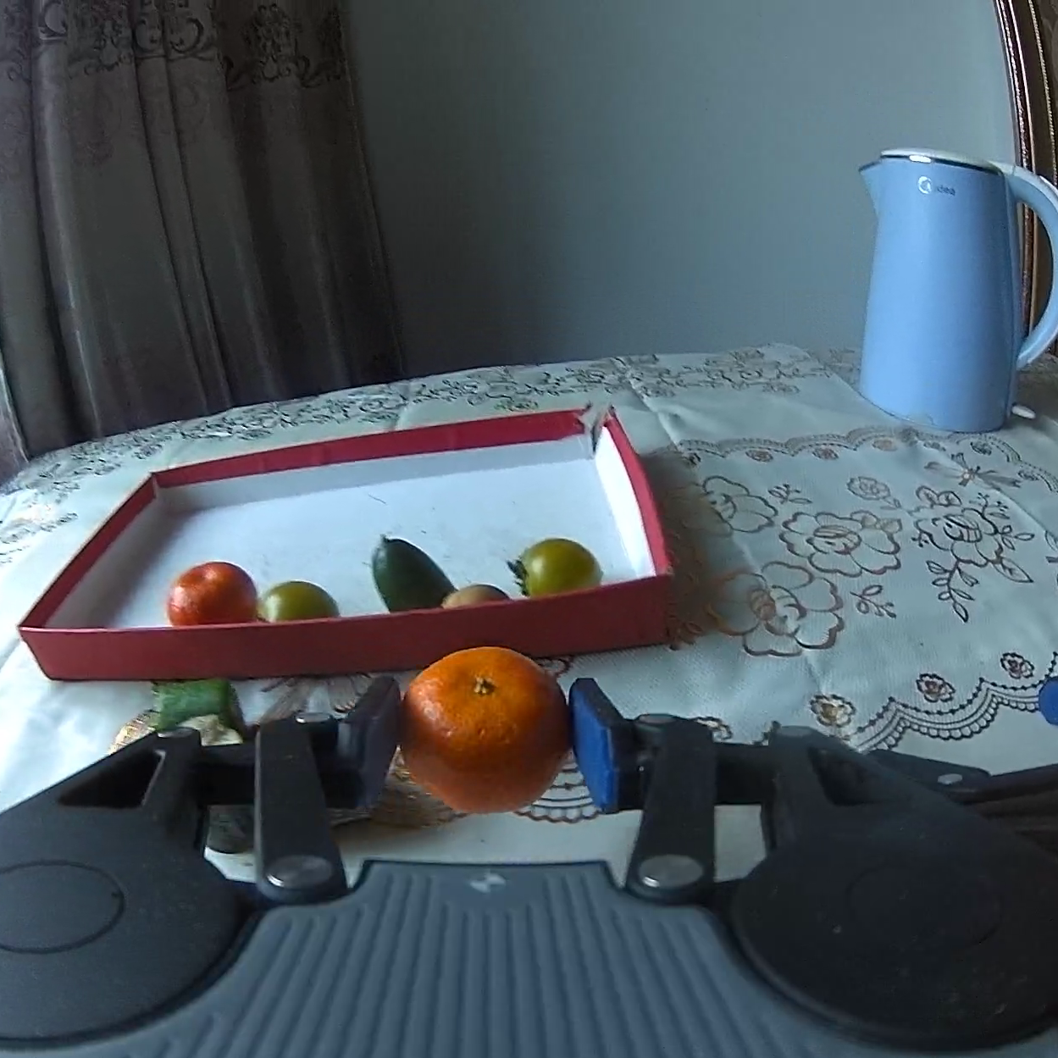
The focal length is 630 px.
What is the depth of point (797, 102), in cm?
81.5
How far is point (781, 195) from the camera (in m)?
0.915
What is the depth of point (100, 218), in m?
0.649
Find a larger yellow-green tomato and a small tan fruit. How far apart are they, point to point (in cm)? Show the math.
Larger yellow-green tomato: pixel (559, 567), depth ~ 26.4 cm
Small tan fruit: pixel (473, 596), depth ~ 25.4 cm
Gap across the image ~ 3.7 cm
Depth gap = 26.4 - 25.4 = 1.0 cm
Distance = sqrt(gap across the image**2 + depth gap**2) = sqrt(3.7**2 + 1.0**2) = 3.8 cm
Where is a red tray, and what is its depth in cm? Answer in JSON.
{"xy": [351, 639], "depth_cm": 24.5}
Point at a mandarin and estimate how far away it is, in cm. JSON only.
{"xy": [484, 738], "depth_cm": 12.6}
